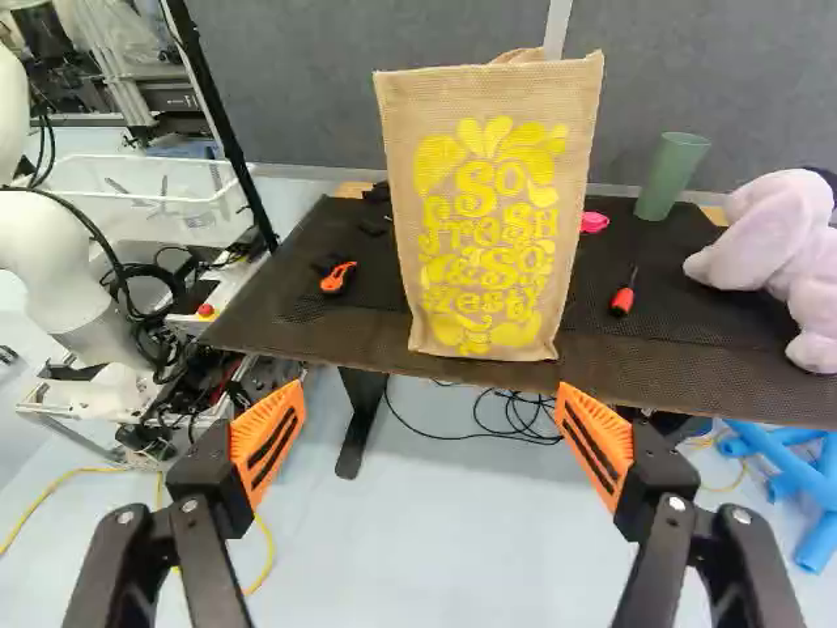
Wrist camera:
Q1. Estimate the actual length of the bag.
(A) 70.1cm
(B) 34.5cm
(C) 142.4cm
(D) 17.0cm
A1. (B)

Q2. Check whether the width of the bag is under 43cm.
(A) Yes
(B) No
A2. (A)

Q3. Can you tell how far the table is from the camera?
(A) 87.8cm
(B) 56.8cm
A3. (B)

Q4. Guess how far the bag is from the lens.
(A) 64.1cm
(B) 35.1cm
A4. (B)

